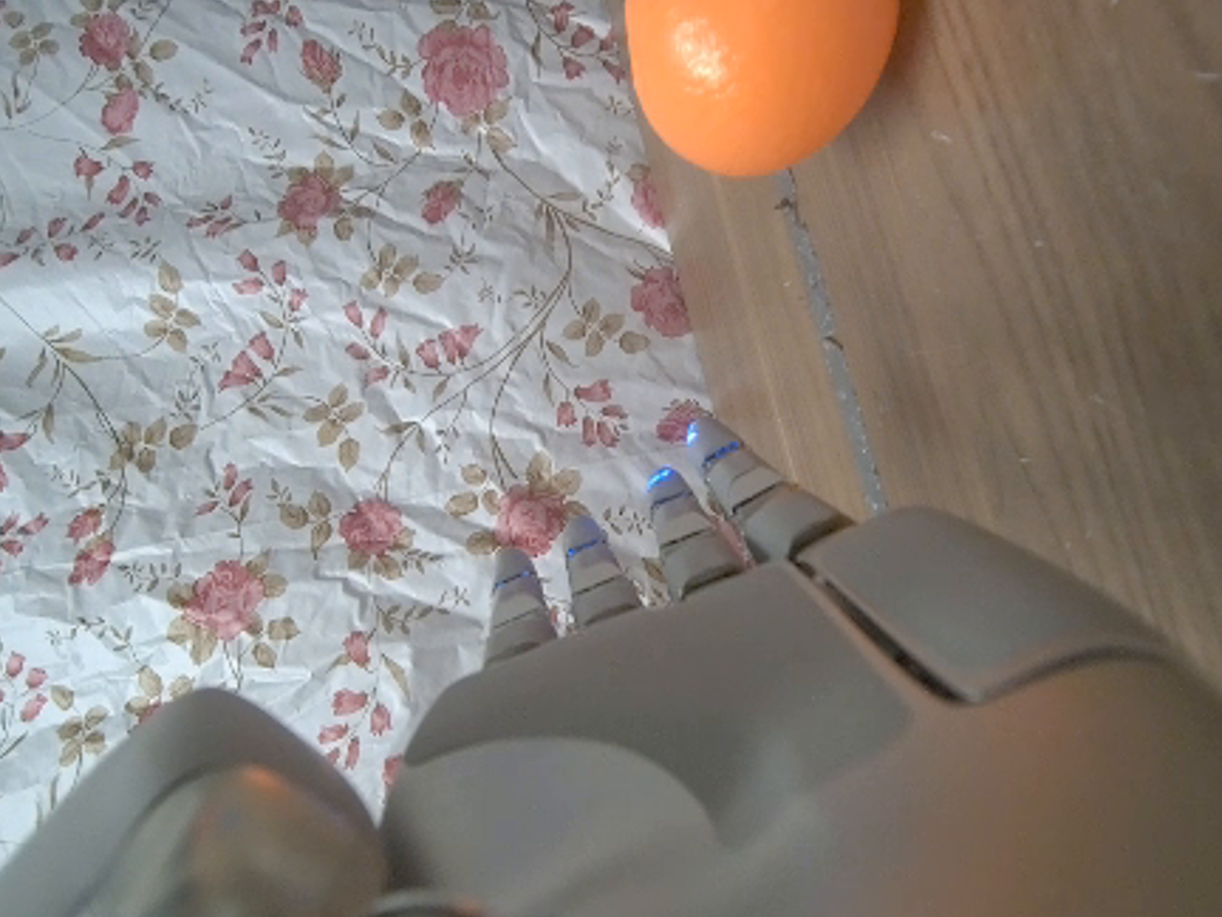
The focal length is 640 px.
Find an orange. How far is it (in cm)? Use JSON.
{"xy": [762, 12], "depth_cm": 15.2}
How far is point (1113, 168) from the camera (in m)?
0.123
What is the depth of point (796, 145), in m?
0.167
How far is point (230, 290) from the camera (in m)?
0.542
